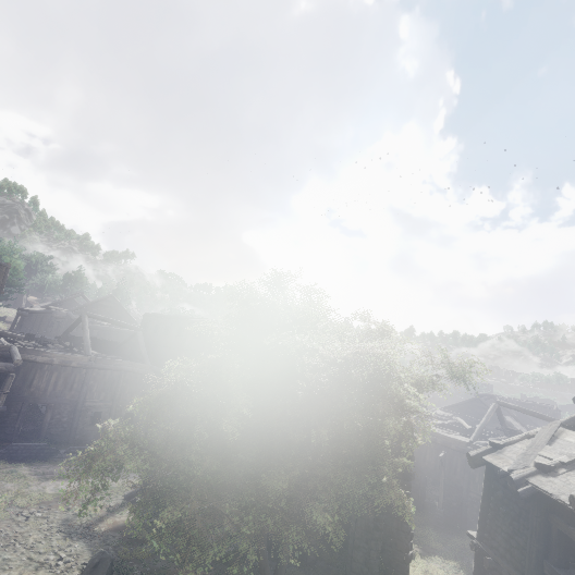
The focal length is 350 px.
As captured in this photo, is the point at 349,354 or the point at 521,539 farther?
the point at 521,539

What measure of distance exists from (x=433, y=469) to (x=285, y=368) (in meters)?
23.9

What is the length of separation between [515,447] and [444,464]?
14.0 m

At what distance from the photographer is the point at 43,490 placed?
1740 centimetres

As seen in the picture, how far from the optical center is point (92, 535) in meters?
14.7

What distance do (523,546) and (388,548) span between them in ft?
28.6

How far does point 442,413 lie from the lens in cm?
4122

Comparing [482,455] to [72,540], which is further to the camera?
[72,540]

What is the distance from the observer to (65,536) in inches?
560

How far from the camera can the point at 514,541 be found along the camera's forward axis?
35.1 feet

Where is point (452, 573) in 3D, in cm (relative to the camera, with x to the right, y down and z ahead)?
(871, 1498, 1837)

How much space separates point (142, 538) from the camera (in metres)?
15.2

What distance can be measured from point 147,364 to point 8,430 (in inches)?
365

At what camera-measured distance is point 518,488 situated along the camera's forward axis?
9.86 meters

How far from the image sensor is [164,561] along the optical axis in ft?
46.2

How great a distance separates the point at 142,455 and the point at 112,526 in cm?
988

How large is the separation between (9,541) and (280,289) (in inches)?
514

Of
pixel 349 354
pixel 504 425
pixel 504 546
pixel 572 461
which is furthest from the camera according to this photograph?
pixel 504 425

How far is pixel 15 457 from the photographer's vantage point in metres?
20.5

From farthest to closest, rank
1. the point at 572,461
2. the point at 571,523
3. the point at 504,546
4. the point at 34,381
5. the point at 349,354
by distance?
the point at 34,381
the point at 504,546
the point at 572,461
the point at 571,523
the point at 349,354

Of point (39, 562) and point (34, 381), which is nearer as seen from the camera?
point (39, 562)

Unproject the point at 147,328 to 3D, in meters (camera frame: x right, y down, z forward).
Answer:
(-14.55, 4.33, 37.74)

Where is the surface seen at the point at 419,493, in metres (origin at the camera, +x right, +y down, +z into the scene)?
(10.18, 15.75, 26.63)
